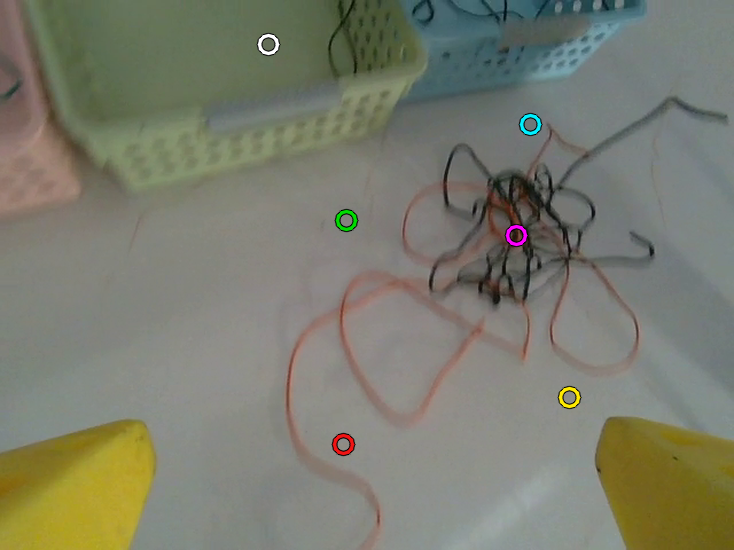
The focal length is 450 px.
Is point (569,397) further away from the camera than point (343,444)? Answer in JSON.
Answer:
{"estimate": true}
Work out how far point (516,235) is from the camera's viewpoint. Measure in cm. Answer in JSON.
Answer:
{"estimate_cm": 33.1}
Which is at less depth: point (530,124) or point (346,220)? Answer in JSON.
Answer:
{"estimate": "point (346,220)"}
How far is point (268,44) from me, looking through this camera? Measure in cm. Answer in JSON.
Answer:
{"estimate_cm": 35.4}
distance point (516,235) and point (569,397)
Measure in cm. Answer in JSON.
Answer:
{"estimate_cm": 12.4}
